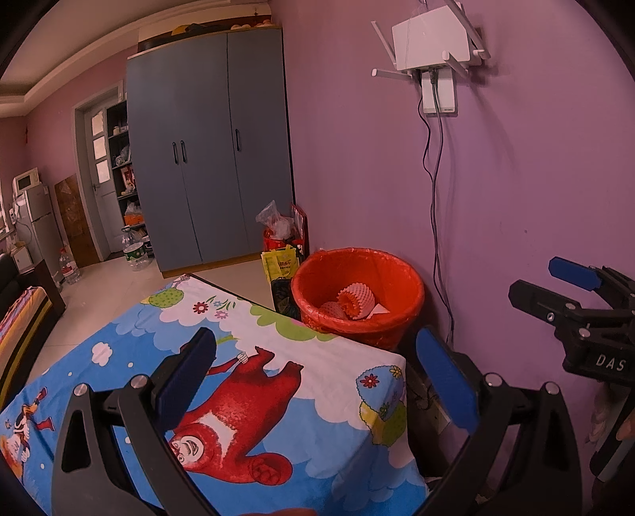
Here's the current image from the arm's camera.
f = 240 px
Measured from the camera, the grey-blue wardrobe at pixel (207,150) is 1.479 metres away.
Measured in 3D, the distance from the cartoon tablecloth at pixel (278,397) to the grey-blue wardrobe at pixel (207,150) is 1.687 metres.
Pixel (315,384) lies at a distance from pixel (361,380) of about 0.065 metres.
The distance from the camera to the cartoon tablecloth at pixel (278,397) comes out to 0.293 metres.
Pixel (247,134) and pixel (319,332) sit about 1.590 metres from each other.
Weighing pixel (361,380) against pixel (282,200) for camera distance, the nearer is pixel (361,380).
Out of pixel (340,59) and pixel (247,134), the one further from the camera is pixel (247,134).
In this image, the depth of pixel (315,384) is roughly 0.312 metres.
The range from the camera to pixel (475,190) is 0.323 metres.
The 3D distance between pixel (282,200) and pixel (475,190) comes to 1.623 metres.
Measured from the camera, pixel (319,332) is 0.400 metres away.
